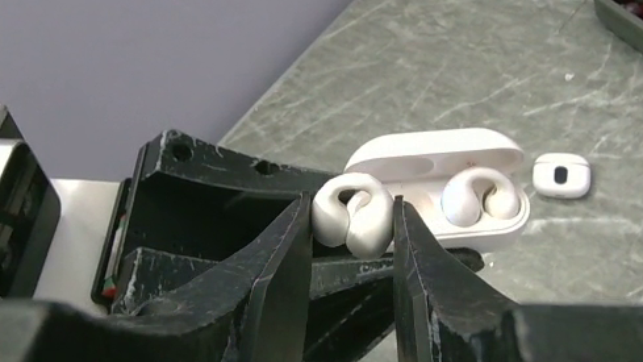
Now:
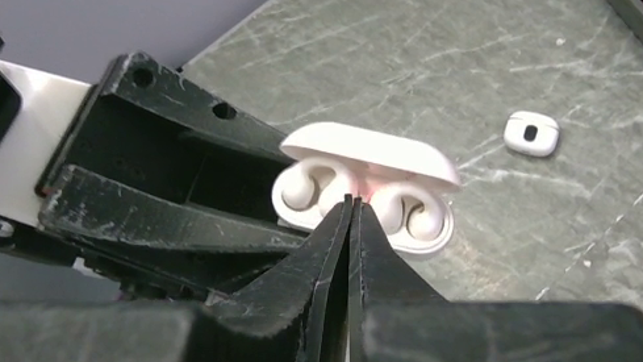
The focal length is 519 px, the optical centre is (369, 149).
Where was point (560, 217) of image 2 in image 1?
[614, 259]
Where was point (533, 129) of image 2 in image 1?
[562, 170]
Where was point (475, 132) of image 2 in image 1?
hidden
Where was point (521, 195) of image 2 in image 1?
[565, 242]
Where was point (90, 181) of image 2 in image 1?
moved
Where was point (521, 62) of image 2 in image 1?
[533, 104]
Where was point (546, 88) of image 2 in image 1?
[566, 126]
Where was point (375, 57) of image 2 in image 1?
[383, 126]
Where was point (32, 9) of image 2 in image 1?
[34, 141]
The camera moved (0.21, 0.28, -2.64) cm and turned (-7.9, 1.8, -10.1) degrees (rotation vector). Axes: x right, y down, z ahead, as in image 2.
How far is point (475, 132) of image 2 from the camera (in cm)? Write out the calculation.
In image 1: hidden, so can't triangulate
Depth by eye ≈ 57.0 cm
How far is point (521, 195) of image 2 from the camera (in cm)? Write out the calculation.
In image 1: (565, 242)
Lens distortion: small
With the camera's turn undone = (565, 242) rotated by (7.9, -1.8, 10.1) degrees = (531, 200)
Shift in x = 531 − 521 = 10 px
Pixels from centre = 531 − 369 = 162 px
Depth = (focal length × move right − pixels from centre × move ahead) / shift = (519 × 0.21 − 162 × (-2.64)) / 10 = (108.99 − (-427.68)) / 10 = 536.67 / 10 = 53.7 cm
